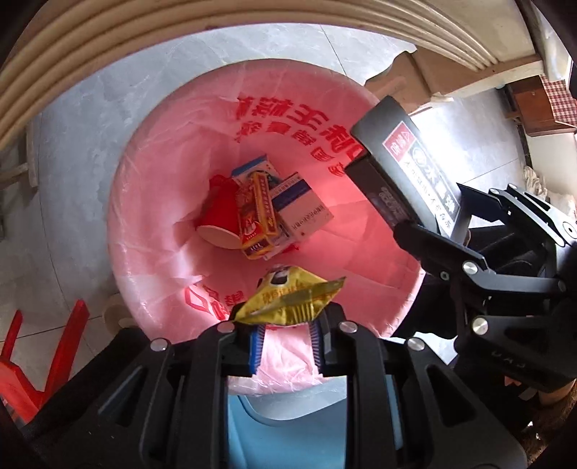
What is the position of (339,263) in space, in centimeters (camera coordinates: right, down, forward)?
(6.4, 4.0, 27.4)

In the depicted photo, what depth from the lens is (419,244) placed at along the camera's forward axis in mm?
100

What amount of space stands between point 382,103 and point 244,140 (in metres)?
0.16

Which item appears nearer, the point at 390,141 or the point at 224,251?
the point at 390,141

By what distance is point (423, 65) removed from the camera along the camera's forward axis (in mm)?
155

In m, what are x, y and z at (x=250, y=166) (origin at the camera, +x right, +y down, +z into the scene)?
(-0.054, -0.091, 0.297)

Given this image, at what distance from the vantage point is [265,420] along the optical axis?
0.23 metres

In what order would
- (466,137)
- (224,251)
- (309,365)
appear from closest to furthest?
(309,365), (224,251), (466,137)

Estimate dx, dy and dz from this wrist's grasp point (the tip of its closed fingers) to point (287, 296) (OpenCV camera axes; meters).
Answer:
(0.000, -0.009, -0.043)

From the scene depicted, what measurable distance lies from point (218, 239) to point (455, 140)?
0.85m

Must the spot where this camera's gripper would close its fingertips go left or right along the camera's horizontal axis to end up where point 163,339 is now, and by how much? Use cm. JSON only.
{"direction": "left", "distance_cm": 4.6}

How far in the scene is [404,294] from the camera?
17.7cm

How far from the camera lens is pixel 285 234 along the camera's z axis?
31.7 cm

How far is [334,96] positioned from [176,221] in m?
0.19

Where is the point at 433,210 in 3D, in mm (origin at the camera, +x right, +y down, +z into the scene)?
(80, -12, 103)

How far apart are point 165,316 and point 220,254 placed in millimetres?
193

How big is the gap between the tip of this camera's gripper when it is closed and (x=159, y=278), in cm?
9.6

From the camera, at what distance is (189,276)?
0.661 ft

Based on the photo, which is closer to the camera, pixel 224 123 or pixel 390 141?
pixel 390 141

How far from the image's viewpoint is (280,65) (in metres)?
0.13

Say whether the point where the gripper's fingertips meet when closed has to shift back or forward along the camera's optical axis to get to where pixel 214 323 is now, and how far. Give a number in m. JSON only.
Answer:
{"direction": "forward", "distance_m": 0.051}

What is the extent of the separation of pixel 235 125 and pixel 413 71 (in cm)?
20.2

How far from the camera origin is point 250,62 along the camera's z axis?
0.12m

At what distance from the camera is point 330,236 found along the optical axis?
31.2 centimetres

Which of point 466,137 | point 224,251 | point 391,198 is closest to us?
point 391,198

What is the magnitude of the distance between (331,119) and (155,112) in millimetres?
153

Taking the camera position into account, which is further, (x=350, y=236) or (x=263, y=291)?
(x=350, y=236)
